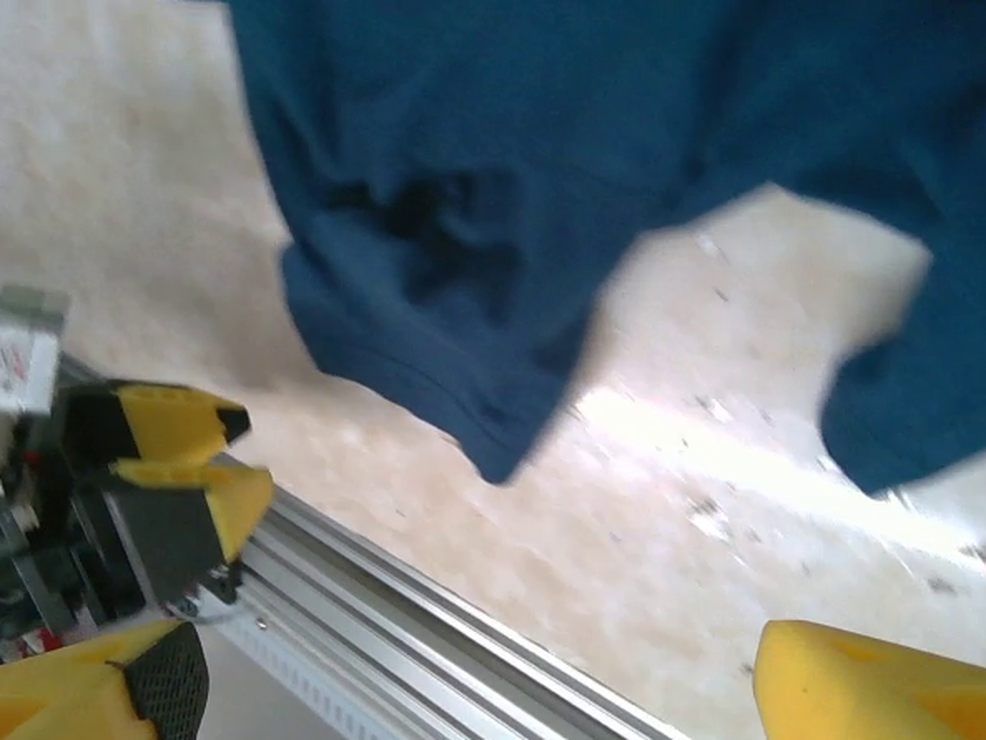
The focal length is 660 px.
Alignment to the t-shirt at (493, 167), two components please: lateral and vertical. I need it in centimetres.
=> right: 0.6cm, up: 4.8cm
Teleop check — nudging the hand 8cm forward, would it still be short of the t-shirt at (493, 167)?
=> yes
